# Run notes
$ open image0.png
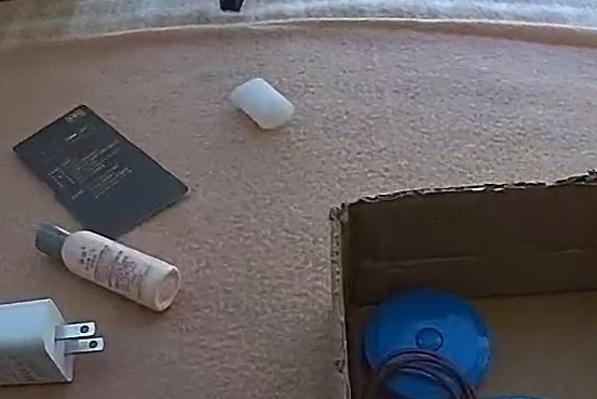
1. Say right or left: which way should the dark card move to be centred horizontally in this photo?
right
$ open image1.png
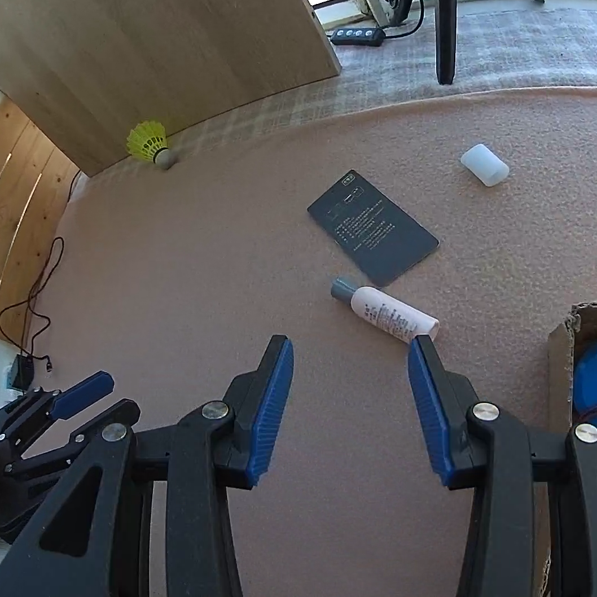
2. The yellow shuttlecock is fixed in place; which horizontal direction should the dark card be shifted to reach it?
left
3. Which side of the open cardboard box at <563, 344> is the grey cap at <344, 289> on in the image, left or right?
left
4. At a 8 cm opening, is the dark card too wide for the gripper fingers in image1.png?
no
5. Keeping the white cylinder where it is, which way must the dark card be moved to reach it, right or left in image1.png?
right
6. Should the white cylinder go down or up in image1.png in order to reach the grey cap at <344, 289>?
down
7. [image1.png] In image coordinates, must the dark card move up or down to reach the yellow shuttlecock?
up
